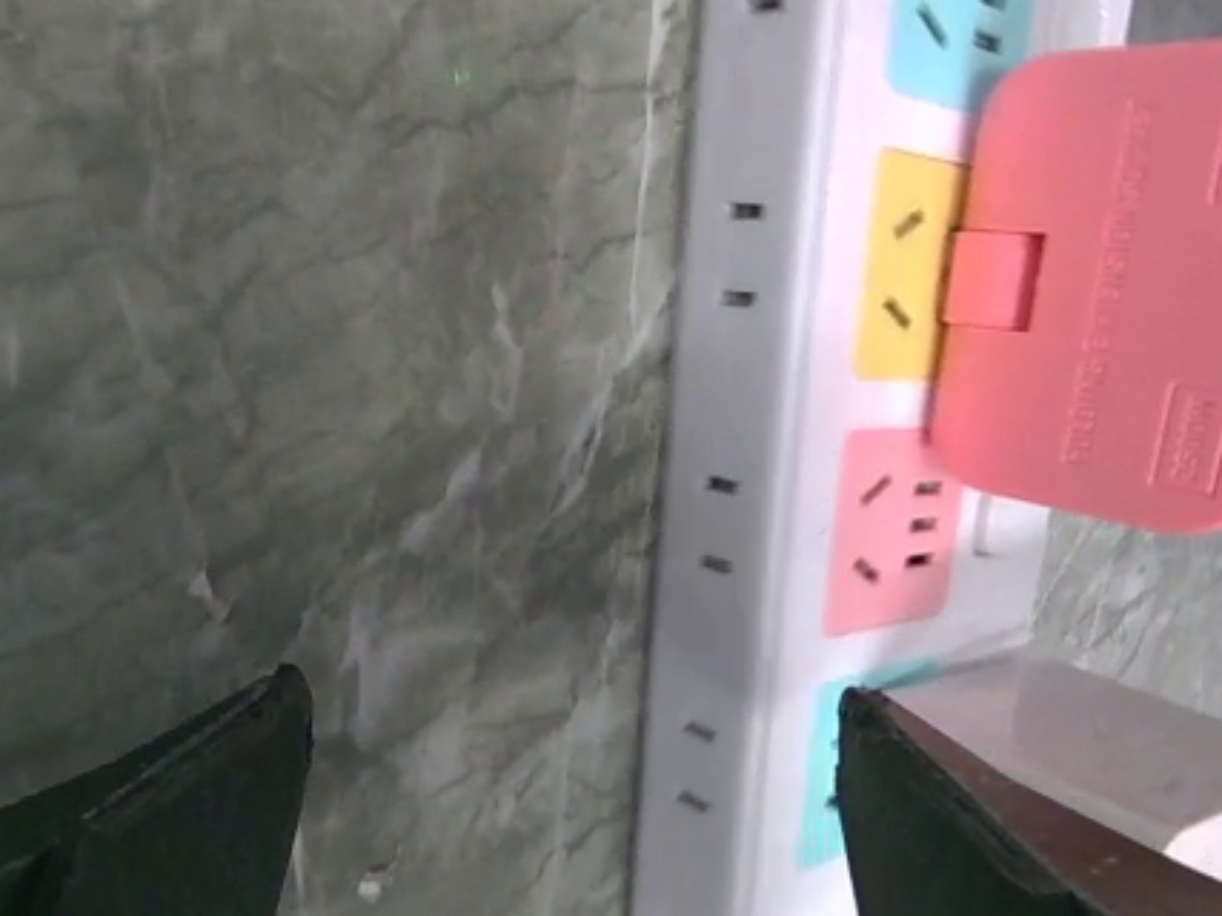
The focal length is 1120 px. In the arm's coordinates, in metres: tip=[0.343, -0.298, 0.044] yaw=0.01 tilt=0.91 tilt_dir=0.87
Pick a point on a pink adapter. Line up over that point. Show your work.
Pink adapter: at (1180, 201)
Spot straight below the gripper: (444, 650)
Gap right in the image ≈ 0.079 m
Gap up in the image ≈ 0.067 m
Image right, in the arm's axes = (cos(yaw), sin(yaw)) = (cos(0.01), sin(0.01)) = (1.000, 0.010)
Image up, in the arm's axes = (-sin(yaw), cos(yaw)) = (-0.010, 1.000)
Move = gap right * image right + gap up * image up = 0.079 * (1.000, 0.010) + 0.067 * (-0.010, 1.000) = (0.078, 0.068) m
New position = tip + move = (0.343, -0.298) + (0.078, 0.068) = (0.421, -0.230) m
Distance to move = sqrt(0.078^2 + 0.068^2) = 0.103 m
Lined up before moving (within 0.02 m)? 0.103 >= 0.02, so no
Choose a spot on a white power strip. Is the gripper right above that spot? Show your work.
White power strip: at (868, 1)
Spot straight below the gripper: (444, 650)
Gap right in the image ≈ 0.051 m
Gap up in the image ≈ 0.094 m
Image right, in the arm's axes = (cos(yaw), sin(yaw)) = (cos(0.01), sin(0.01)) = (1.000, 0.010)
Image up, in the arm's axes = (-sin(yaw), cos(yaw)) = (-0.010, 1.000)
Move = gap right * image right + gap up * image up = 0.051 * (1.000, 0.010) + 0.094 * (-0.010, 1.000) = (0.050, 0.095) m
New position = tip + move = (0.343, -0.298) + (0.050, 0.095) = (0.393, -0.203) m
Distance to move = sqrt(0.050^2 + 0.095^2) = 0.107 m
Lined up (within 0.02 m)? 0.107 >= 0.02, so no
